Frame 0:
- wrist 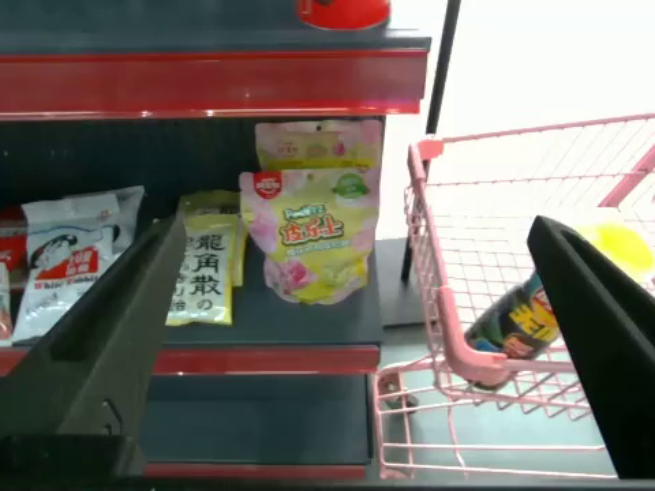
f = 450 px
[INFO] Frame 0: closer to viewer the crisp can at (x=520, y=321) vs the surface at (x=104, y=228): The crisp can at (x=520, y=321)
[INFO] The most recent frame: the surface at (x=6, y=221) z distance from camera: 29.1 inches
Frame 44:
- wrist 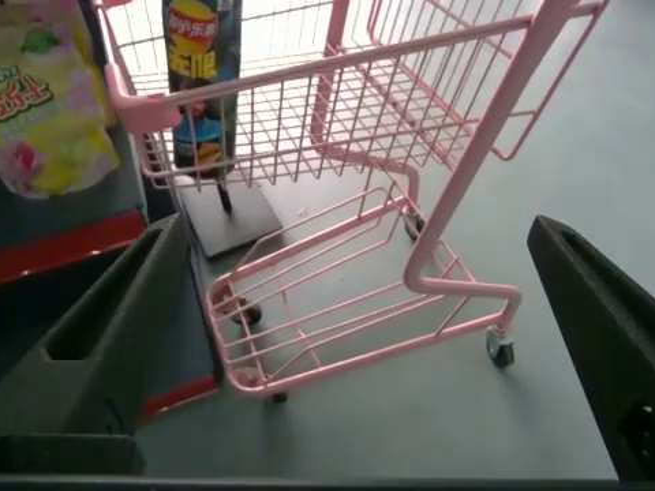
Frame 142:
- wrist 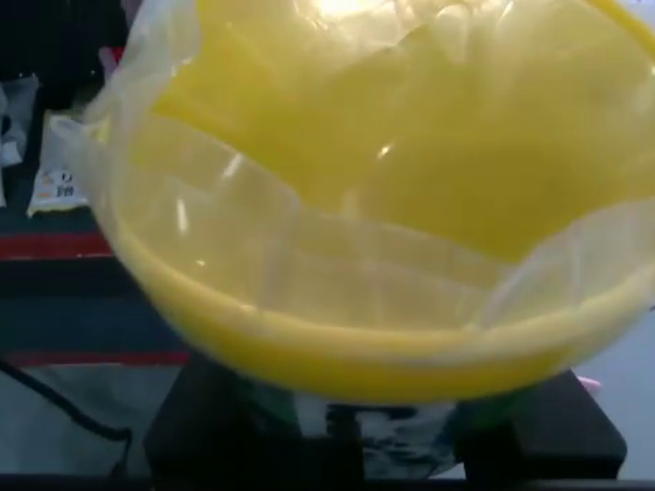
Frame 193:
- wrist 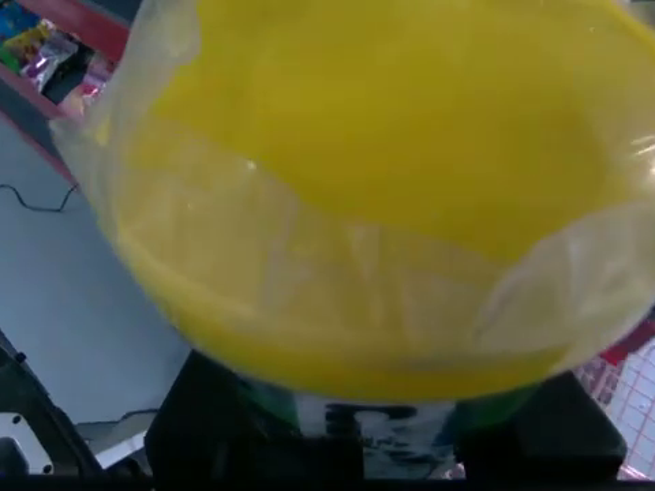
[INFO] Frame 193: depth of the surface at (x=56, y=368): 48.6 inches
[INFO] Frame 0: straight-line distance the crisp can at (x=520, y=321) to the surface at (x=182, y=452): 29.7 inches
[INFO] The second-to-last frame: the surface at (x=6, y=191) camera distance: 25.9 inches
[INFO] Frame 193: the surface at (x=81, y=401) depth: 46.6 inches
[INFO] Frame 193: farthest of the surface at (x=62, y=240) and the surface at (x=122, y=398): The surface at (x=62, y=240)
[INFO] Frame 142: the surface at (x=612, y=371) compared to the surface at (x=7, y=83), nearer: The surface at (x=7, y=83)
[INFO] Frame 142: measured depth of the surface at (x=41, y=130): 28.2 inches
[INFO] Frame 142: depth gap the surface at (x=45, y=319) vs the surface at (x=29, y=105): 10.4 inches
